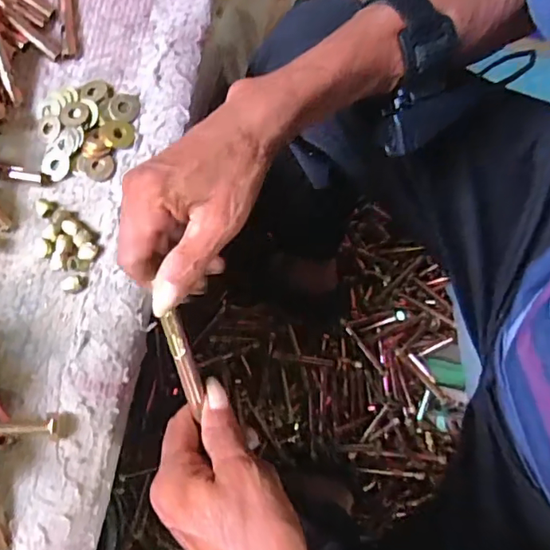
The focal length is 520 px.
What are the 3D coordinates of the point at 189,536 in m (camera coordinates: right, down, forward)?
(-0.046, 0.135, 0.272)

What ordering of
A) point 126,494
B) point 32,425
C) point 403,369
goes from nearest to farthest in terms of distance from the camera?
point 32,425, point 126,494, point 403,369

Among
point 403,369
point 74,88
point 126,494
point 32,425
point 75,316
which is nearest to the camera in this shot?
point 32,425

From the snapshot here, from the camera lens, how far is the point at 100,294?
376 millimetres

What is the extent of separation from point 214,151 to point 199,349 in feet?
1.654

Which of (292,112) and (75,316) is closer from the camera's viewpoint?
(292,112)

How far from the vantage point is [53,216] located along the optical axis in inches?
15.15

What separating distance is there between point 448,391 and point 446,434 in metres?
0.063

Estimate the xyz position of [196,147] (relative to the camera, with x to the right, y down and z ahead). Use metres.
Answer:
(-0.048, -0.076, 0.305)

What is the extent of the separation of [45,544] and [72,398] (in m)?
0.092

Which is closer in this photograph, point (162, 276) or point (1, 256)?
point (162, 276)

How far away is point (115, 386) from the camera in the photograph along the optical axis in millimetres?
363

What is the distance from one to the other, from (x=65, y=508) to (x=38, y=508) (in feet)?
0.059

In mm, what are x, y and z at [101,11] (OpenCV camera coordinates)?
(-155, -236, 443)

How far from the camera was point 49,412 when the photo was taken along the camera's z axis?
352 millimetres

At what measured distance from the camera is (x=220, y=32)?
512mm

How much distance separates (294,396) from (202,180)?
1.867ft

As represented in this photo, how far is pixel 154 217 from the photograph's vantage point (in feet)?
0.967

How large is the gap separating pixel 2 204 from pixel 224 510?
0.934 ft

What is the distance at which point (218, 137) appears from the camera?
309 millimetres

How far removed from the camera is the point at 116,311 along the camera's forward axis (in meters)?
0.372

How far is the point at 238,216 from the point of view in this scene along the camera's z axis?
0.302 m

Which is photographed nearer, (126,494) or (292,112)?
(292,112)
